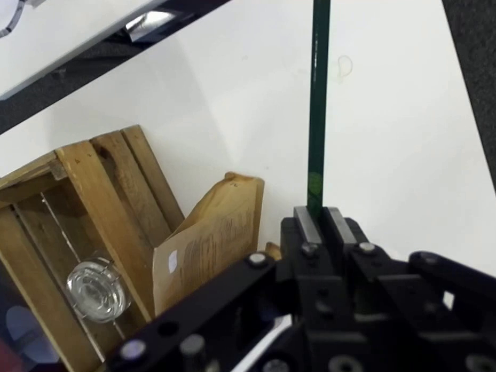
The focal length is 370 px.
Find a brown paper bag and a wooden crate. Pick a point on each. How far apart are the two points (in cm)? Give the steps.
Brown paper bag: at (214, 237), depth ≈ 41.2 cm
Wooden crate: at (110, 215), depth ≈ 43.4 cm
Offset in the image plane ≈ 12.8 cm
Depth offset = 43.4 − 41.2 = 2.2 cm
Straight-line distance = √(offset in the image plane² + depth offset²) = √(12.8² + 2.2²) = 13.0 cm
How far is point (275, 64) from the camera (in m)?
0.42
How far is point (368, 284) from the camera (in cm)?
11.0
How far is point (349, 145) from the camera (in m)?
0.42
